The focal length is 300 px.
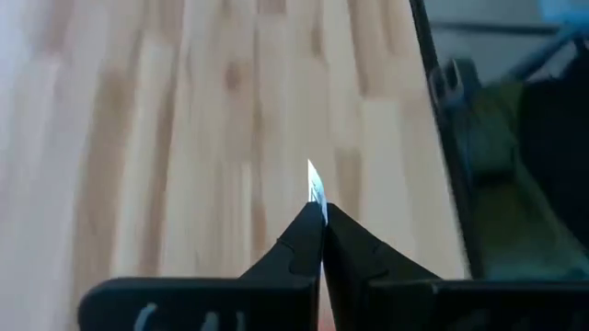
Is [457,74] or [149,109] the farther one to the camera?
[457,74]

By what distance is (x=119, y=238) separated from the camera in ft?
0.957

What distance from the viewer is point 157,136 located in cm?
33.2

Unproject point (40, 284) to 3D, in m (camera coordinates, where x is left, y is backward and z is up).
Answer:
(0.236, -0.272, -0.107)

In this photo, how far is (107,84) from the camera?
1.138 feet

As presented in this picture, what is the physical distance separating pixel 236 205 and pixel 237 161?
5.0 cm

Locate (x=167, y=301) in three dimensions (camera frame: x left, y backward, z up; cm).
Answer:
(1.5, -3.4, -1.5)

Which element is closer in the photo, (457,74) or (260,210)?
(260,210)

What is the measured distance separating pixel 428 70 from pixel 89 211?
1.436ft

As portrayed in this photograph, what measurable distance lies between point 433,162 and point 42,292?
423mm

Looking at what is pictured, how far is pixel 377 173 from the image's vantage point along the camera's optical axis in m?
0.343

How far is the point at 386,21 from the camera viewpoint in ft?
1.389

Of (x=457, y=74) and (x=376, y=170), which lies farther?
(x=457, y=74)

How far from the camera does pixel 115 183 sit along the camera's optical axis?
309mm

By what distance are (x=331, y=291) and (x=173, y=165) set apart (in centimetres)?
27.8

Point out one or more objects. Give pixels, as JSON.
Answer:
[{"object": "thin white packet", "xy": [316, 188]}]

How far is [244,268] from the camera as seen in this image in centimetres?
29.4

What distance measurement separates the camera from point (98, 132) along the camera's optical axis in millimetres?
326
